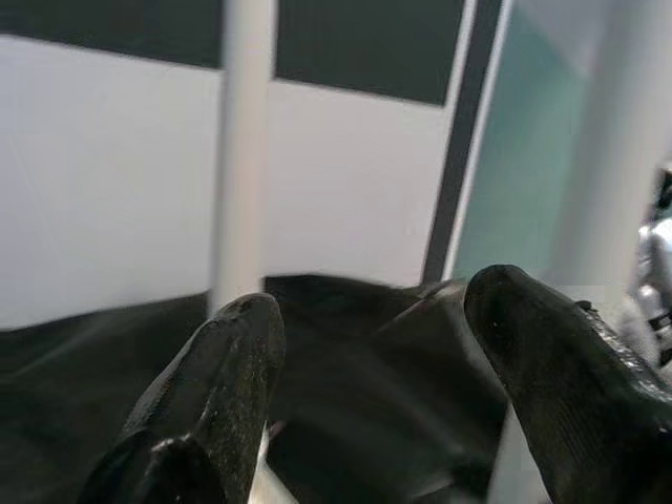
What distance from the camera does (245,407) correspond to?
0.07 meters

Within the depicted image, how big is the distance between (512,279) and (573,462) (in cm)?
3.6

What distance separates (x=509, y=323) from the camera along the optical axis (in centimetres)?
8.6

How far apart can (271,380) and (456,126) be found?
78.4 cm

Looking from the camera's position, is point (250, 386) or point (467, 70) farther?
point (467, 70)

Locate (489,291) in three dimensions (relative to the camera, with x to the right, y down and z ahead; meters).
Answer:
(0.033, 0.008, 0.095)

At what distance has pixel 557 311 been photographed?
7.5 centimetres

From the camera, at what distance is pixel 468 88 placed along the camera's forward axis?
0.77 metres

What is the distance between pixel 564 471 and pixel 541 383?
0.01 m

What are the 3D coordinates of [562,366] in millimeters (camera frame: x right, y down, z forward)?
(36, 18, 69)

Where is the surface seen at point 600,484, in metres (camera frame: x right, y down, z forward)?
(0.037, 0.033, 0.060)

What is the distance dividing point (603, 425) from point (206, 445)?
0.06 m

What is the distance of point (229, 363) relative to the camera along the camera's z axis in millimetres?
68

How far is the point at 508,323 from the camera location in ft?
0.28

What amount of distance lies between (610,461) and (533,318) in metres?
0.03

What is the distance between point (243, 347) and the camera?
2.90 inches

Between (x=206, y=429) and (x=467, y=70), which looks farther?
(x=467, y=70)

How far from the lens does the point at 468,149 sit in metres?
0.83

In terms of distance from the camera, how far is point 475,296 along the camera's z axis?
0.10 meters
